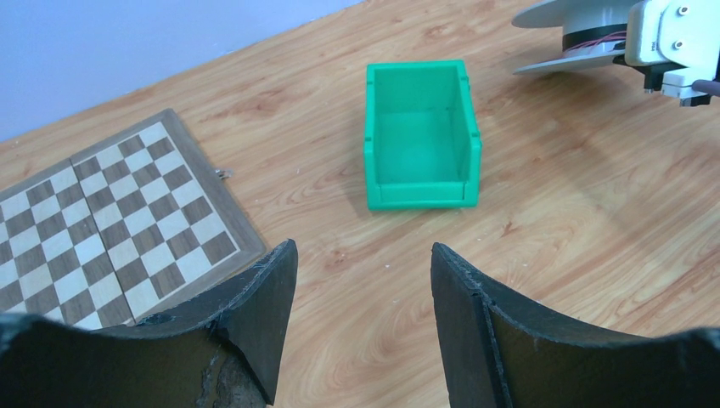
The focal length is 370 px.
Input: Is the spool sitting left or right of the fingertips?
Output: right
Input: Tell me which way, left or right, the TCP should go for the green bin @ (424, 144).
Output: right
Input: I need to center on the chessboard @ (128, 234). Shift left or right?
Output: left
Input: Measured only along the gripper's pointing direction, how far away from the fingertips is the spool?
Output: around 13.5 inches
